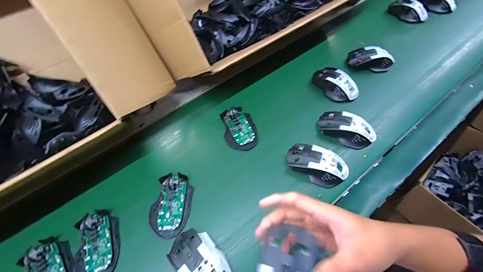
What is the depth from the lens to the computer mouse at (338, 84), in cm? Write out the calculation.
Edges: (320, 69), (353, 100)
Real size across the line of sight: about 11.5 cm
Size in the image = sqrt((353 - 320)^2 + (100 - 69)^2) = 45 px
Focal length: about 210 px
Depth = focal length * real size / size in the image = 210 * 11.5 / 45 = 53.7 cm
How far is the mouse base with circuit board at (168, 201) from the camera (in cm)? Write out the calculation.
Edges: (181, 173), (162, 238)
Real size across the line of sight: about 12.7 cm
Size in the image = sqrt((181 - 162)^2 + (238 - 173)^2) = 68 px
Depth = focal length * real size / size in the image = 210 * 12.7 / 68 = 39.2 cm
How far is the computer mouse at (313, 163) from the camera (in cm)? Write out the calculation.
Edges: (292, 146), (343, 181)
Real size across the line of sight: about 12.2 cm
Size in the image = sqrt((343 - 292)^2 + (181 - 146)^2) = 62 px
Depth = focal length * real size / size in the image = 210 * 12.2 / 62 = 41.3 cm
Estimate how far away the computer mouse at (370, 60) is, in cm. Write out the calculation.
Edges: (347, 55), (394, 61)
Real size across the line of sight: about 12.8 cm
Size in the image = sqrt((394 - 347)^2 + (61 - 55)^2) = 47 px
Depth = focal length * real size / size in the image = 210 * 12.8 / 47 = 57.2 cm
